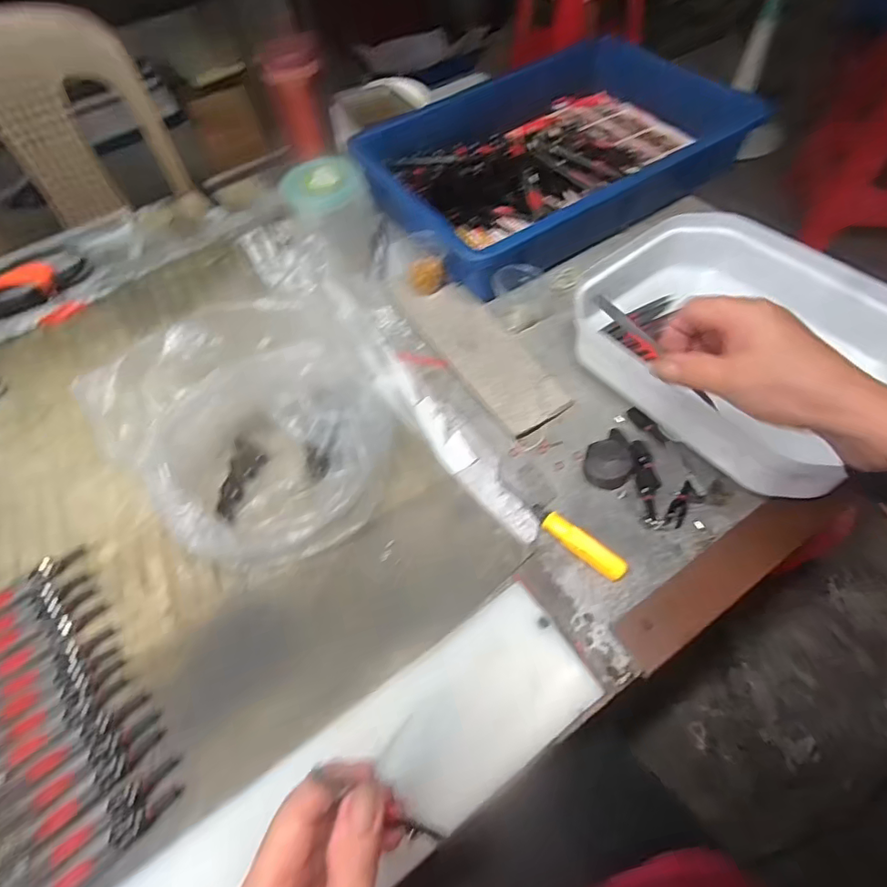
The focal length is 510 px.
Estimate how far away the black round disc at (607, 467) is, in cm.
42.8
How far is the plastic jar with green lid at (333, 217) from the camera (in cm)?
55.9
